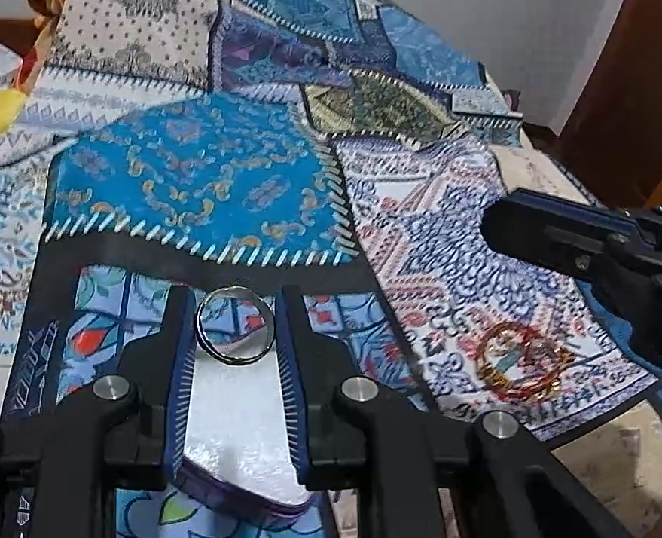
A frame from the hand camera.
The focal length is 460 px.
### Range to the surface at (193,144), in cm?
Somewhere near 35.0 cm.

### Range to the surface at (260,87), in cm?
Somewhere near 50.6 cm.

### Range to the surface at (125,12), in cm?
Somewhere near 49.8 cm.

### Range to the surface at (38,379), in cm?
Somewhere near 19.6 cm.

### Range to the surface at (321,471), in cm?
Somewhere near 7.3 cm.

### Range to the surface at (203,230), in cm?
Somewhere near 30.5 cm.

